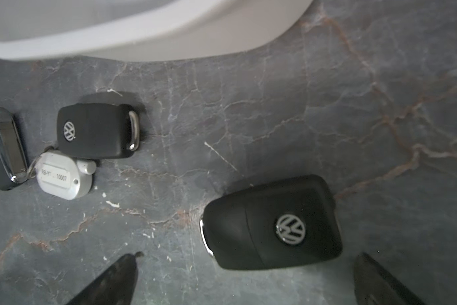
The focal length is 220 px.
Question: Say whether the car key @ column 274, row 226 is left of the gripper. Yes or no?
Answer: No.

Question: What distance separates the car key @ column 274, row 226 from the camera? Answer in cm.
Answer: 9.6 cm.

